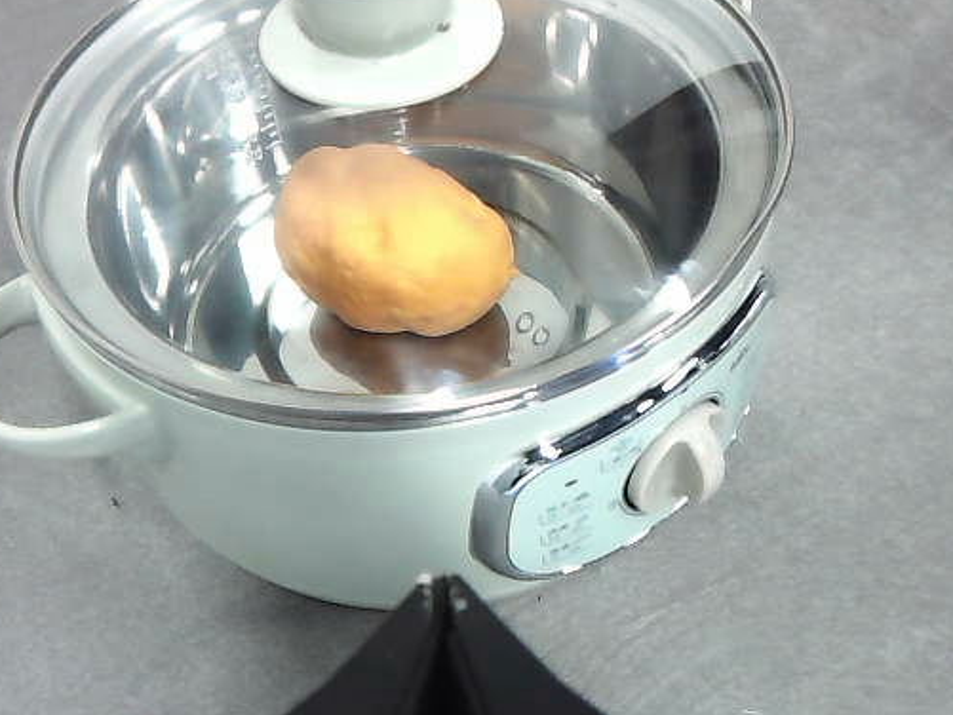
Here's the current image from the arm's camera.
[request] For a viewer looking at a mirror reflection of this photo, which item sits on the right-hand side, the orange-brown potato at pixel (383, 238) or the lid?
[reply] the orange-brown potato
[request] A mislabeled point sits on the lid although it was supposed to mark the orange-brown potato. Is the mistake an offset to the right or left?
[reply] right
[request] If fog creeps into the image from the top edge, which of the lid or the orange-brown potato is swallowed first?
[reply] the lid
